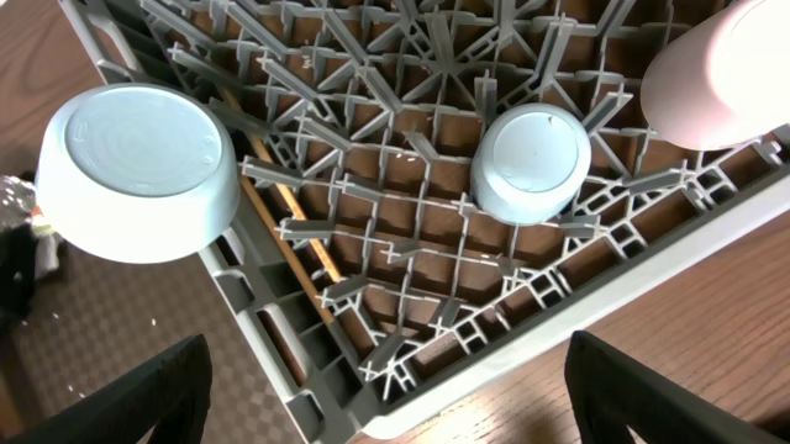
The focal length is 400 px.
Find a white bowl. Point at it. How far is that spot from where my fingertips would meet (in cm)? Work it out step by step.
Where the fingertips would meet: pixel (390, 367), depth ≈ 9.5 cm
White bowl: pixel (138, 185), depth ≈ 22.4 cm
Ahead = object depth - fingertip depth = 22.4 - 9.5 = 12.9 cm
Right of the fingertips ≈ -14.2 cm
Down from the fingertips ≈ -5.4 cm
Straight-line distance = sqrt(ahead^2 + right^2 + down^2) = sqrt(12.9^2 + (-14.2)^2 + (-5.4)^2) = 19.9 cm
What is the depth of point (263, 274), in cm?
30.5
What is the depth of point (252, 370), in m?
0.37
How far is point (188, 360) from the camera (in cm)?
8.3
